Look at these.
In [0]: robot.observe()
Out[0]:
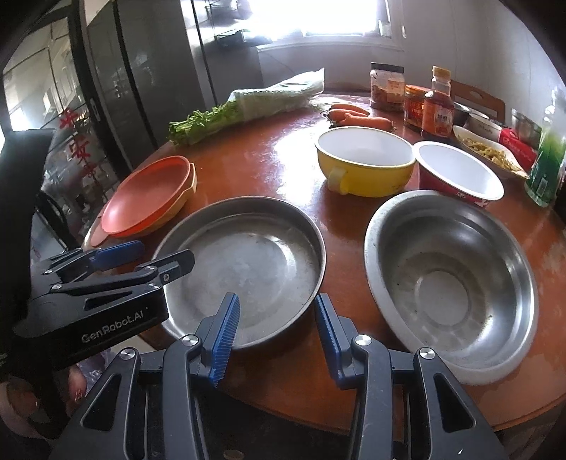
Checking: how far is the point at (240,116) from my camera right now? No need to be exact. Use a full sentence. From the viewpoint of this photo, the point at (240,116) is 417 mm away.
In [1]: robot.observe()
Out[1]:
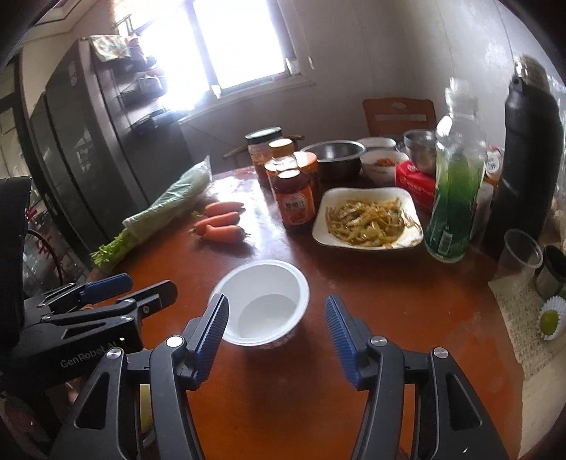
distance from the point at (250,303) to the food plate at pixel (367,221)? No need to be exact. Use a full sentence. Between the point at (250,303) and the food plate at pixel (367,221), the distance is 210 mm.
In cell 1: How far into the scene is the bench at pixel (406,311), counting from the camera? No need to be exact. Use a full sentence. The camera depth at the bench at pixel (406,311) is 215 mm.
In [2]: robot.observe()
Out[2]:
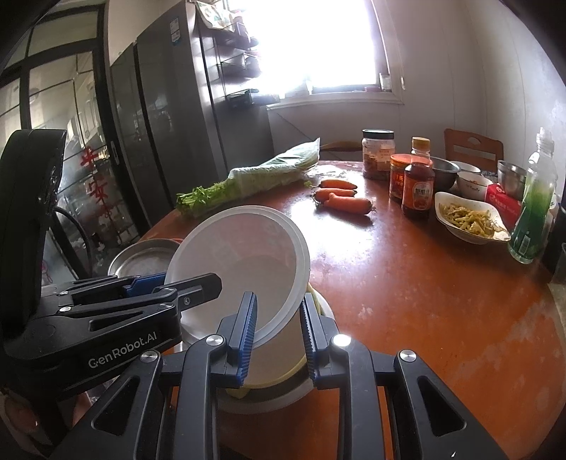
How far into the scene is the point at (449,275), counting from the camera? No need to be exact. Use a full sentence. From the lens, the point at (449,275) is about 236 mm away.
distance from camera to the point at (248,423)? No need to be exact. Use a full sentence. The image puts the point at (248,423) at a depth of 142 mm.
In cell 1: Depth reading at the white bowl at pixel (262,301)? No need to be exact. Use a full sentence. Looking through the camera, the white bowl at pixel (262,301) is about 273 mm away.
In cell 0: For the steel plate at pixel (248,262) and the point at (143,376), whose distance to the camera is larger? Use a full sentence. In terms of distance to the camera, between the steel plate at pixel (248,262) and the point at (143,376) the larger belongs to the steel plate at pixel (248,262).
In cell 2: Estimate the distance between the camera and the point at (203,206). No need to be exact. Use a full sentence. From the lens, the point at (203,206) is about 481 mm away.
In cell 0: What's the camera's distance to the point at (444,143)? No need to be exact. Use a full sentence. The distance from the camera to the point at (444,143) is 288 mm.
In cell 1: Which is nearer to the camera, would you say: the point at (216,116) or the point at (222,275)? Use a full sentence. Of the point at (216,116) and the point at (222,275), the lower depth value goes to the point at (222,275).
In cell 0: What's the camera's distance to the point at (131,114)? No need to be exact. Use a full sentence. From the lens, the point at (131,114) is about 959 mm away.
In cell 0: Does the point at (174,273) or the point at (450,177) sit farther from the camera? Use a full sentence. Between the point at (174,273) and the point at (450,177), the one lying at greater depth is the point at (450,177).
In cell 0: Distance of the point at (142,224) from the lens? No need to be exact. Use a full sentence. The distance from the camera to the point at (142,224) comes out to 184 mm.
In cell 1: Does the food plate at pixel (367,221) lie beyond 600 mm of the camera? No.
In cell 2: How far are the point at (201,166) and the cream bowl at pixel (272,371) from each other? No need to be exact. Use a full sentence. The 3D distance between the point at (201,166) and the cream bowl at pixel (272,371) comes to 1094 mm.
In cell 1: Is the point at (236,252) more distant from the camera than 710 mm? No.
